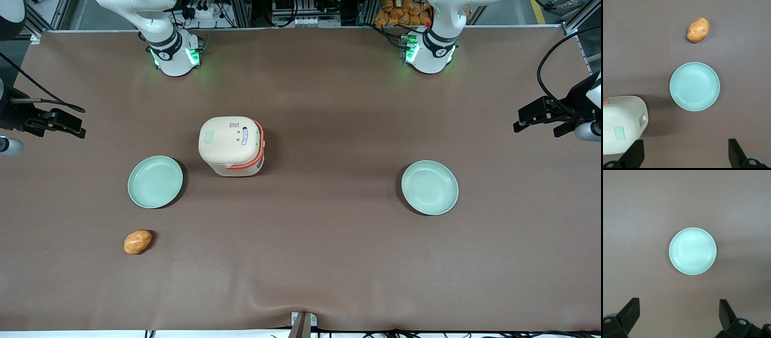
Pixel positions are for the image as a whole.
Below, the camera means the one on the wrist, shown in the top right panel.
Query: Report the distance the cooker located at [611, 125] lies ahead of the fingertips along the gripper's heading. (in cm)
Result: About 26.3 cm, forward only.
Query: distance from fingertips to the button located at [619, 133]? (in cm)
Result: It's 36.8 cm.
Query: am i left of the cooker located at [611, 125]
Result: no
